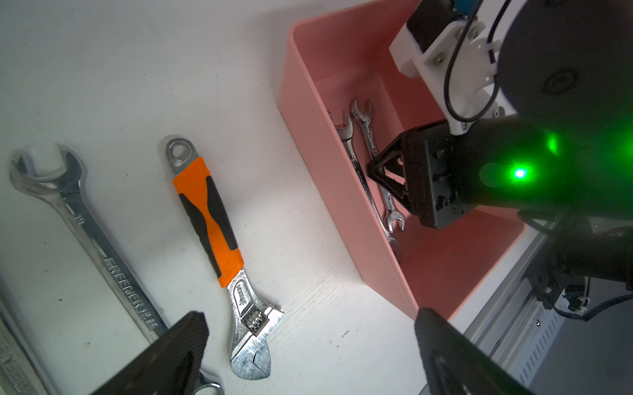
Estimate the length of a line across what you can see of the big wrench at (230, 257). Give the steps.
Physical size ≈ 18.4 cm
Opposite edges: (199, 156), (268, 375)
Size in the image = √((268 − 199)² + (375 − 156)²) = 230 px
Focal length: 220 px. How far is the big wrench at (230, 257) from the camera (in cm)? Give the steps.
Distance from the camera = focal length × physical size / size in the image = 220 × 18.4 / 230 = 17.6 cm
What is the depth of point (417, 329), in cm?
9.5
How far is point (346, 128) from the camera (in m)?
0.242
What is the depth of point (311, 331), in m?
0.217
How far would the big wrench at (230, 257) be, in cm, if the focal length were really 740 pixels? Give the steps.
Distance from the camera = focal length × physical size / size in the image = 740 × 18.4 / 230 = 59.2 cm
